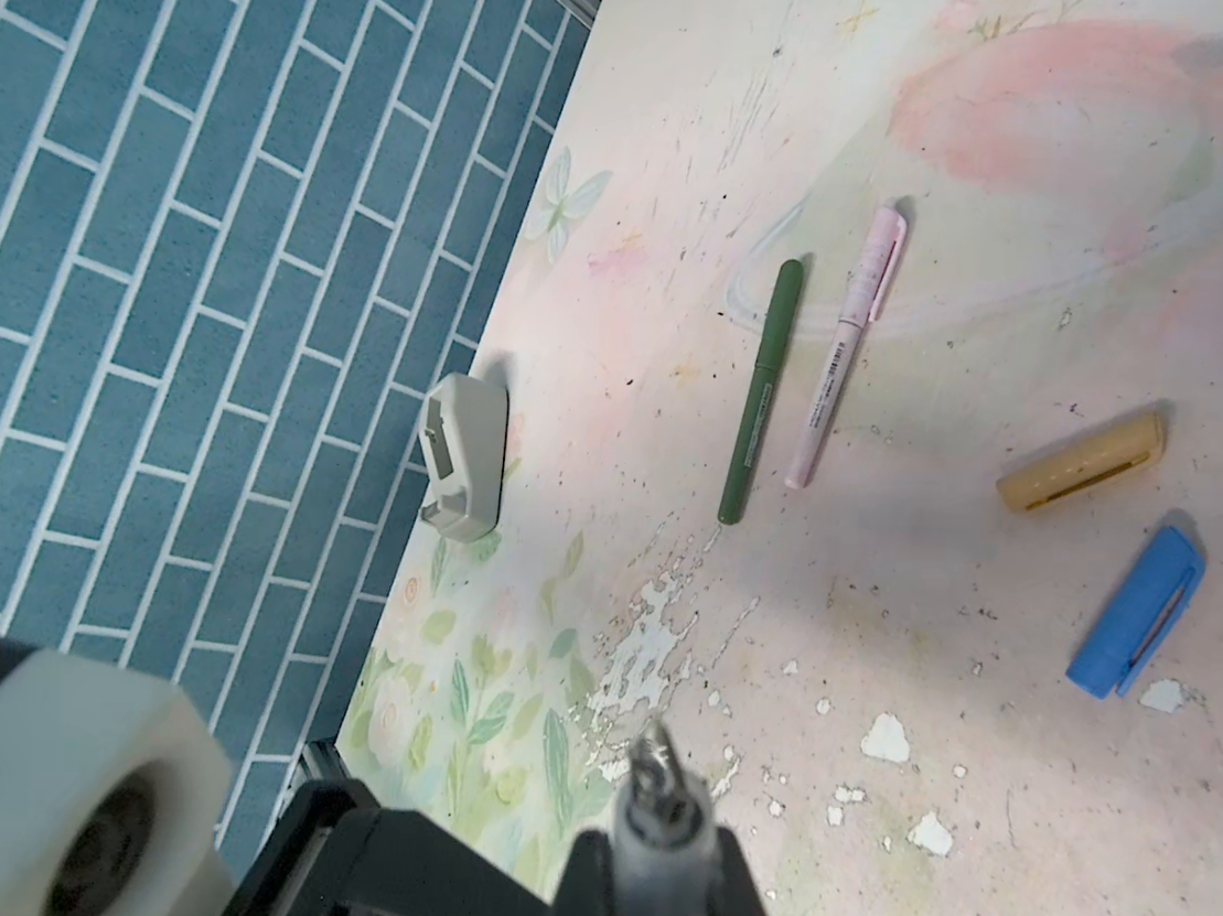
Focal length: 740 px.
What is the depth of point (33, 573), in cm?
55.9
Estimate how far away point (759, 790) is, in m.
0.34
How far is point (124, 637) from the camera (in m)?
0.60
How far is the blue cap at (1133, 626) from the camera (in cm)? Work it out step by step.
Real span ≈ 5.6 cm
Edges: (1090, 692), (1190, 541)
Span in the image = √((1190 − 1090)² + (692 − 541)²) = 181 px
Distance = focal length × real span ÷ span in the image = 740 × 5.6 ÷ 181 = 22.9 cm
